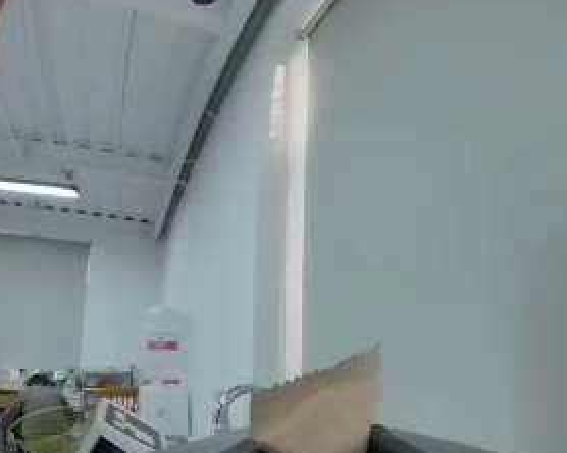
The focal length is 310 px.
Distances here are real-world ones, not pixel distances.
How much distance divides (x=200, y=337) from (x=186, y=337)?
5.03 inches

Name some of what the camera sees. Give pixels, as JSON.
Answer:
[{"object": "brown paper packet", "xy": [315, 435]}]

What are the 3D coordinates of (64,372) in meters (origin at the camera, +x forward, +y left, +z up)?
(3.449, 2.987, -1.829)

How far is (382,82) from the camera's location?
0.88 metres

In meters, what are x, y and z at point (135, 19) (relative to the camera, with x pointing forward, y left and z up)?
(1.769, 0.960, 1.337)

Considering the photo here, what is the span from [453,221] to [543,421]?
0.41 metres

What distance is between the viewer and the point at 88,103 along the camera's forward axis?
2407mm

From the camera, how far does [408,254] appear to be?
0.66 meters

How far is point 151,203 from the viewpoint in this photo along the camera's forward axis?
3.98m

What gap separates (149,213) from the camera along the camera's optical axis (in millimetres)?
4228

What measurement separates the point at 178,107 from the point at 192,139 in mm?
307

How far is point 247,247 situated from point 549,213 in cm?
114.2

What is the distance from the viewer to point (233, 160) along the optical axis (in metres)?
1.73

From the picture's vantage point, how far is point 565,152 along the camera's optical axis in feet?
1.28

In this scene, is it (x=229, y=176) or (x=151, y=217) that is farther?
(x=151, y=217)

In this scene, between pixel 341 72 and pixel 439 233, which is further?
pixel 341 72

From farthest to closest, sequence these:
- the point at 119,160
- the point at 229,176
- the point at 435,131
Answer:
the point at 119,160, the point at 229,176, the point at 435,131

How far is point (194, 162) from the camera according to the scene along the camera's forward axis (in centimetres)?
295.8
